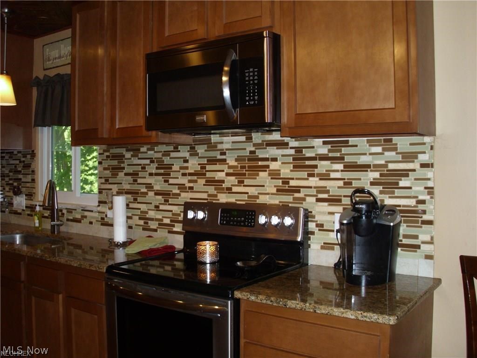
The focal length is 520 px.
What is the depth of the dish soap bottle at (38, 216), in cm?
385.6
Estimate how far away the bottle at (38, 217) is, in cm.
385.6
